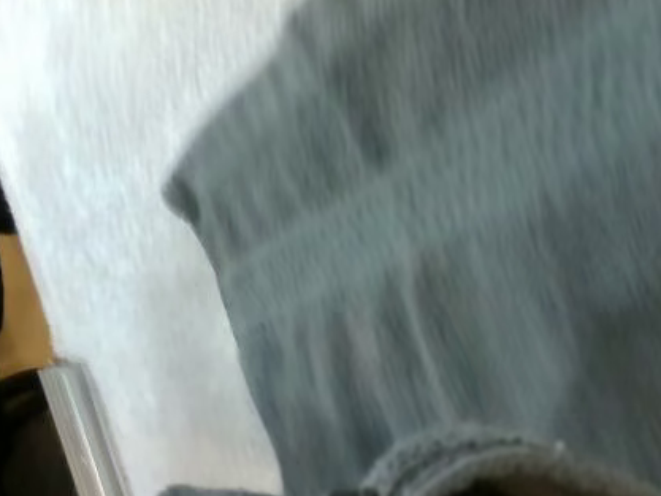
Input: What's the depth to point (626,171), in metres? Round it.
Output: Somewhere near 0.19 metres.
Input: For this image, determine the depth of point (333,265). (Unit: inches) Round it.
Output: 12 inches from the camera.
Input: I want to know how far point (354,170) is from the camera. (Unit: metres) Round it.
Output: Estimated at 0.28 metres.
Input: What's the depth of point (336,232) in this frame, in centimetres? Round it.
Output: It's roughly 30 centimetres from the lens.
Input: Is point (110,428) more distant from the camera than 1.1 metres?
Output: Nope
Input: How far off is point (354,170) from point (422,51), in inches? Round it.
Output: approx 2 inches
